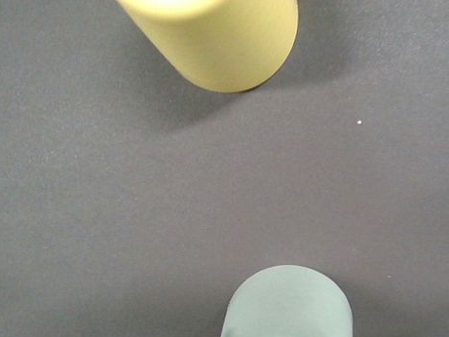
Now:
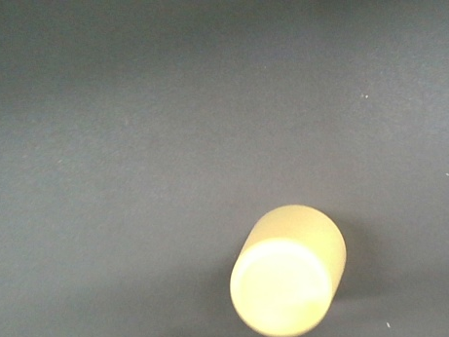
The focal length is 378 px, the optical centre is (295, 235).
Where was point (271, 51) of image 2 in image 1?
out of view
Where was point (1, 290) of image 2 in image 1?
out of view
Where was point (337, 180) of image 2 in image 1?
out of view
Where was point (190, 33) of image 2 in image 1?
out of view
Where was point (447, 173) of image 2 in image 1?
out of view
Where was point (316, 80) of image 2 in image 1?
out of view
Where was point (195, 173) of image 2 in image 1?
out of view
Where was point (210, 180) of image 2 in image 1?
out of view
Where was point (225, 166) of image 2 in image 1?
out of view
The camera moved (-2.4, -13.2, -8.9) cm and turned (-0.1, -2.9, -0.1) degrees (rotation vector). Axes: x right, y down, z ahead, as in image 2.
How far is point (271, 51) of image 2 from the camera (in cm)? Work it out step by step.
Match in image 1: out of view, so can't triangulate
Depth ≈ 26.4 cm
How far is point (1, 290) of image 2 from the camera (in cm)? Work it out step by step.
Match in image 1: out of view, so can't triangulate
Depth ≈ 30.5 cm
